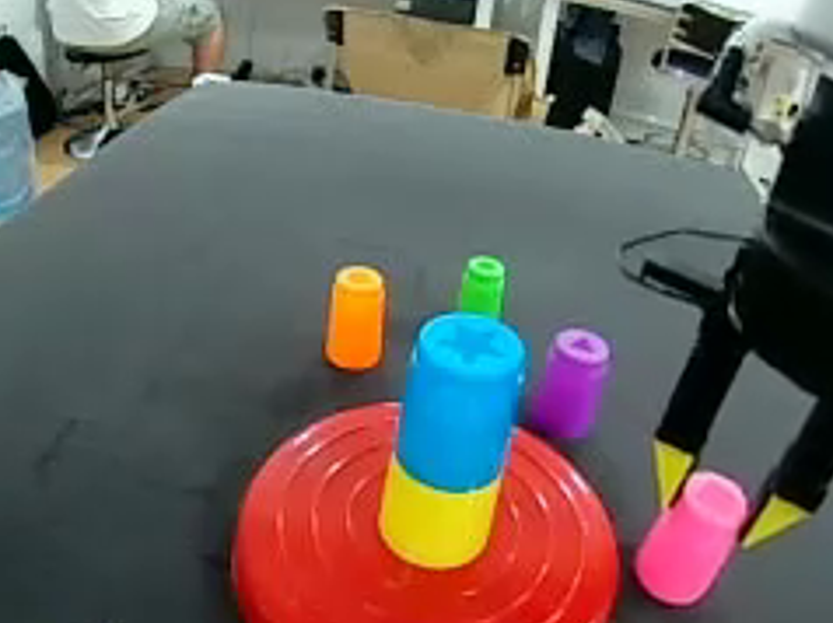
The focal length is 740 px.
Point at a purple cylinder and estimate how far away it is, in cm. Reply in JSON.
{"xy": [565, 411], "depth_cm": 39.8}
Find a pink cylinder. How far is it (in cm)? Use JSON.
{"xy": [687, 544], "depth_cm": 30.4}
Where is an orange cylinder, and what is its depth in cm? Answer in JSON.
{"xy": [362, 295], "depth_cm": 41.2}
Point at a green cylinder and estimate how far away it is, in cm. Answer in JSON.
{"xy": [484, 278], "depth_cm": 43.5}
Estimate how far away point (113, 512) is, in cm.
33.2
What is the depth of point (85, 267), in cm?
49.7
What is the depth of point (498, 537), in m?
0.315
